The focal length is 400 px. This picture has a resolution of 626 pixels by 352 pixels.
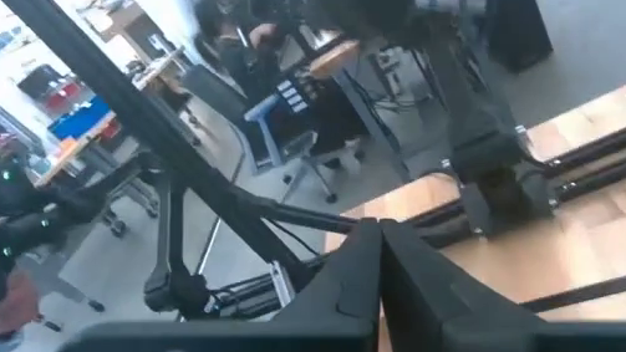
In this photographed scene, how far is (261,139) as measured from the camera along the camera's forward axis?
8.531ft

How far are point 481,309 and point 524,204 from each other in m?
0.569

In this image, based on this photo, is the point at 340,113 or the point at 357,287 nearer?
the point at 357,287

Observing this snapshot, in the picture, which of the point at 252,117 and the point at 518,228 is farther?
the point at 252,117

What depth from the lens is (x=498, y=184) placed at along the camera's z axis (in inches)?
21.74

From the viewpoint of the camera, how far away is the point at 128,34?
4473mm

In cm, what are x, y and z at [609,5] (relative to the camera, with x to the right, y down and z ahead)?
(176.8, -101.9, 227.9)

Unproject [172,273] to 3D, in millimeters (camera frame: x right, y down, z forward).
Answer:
(-253, 176, 747)

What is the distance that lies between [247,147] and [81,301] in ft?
6.755

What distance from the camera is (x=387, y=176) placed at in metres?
2.340

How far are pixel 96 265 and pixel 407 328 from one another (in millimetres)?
4498

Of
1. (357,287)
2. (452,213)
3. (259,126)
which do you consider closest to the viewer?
(357,287)

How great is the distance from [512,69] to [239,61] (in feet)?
5.369

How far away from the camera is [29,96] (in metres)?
4.137

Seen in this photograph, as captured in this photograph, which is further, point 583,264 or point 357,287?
point 583,264

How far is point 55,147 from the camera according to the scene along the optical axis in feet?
12.949

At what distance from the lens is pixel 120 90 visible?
0.541 m

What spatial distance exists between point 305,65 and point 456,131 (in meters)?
1.584

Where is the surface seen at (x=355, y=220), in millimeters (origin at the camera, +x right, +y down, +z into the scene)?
(65, 68, 615)

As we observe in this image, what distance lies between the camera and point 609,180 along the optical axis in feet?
1.720

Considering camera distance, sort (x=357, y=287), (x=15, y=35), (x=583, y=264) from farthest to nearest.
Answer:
(x=15, y=35), (x=583, y=264), (x=357, y=287)

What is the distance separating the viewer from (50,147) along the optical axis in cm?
392.0

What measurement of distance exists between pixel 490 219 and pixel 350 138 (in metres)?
2.186
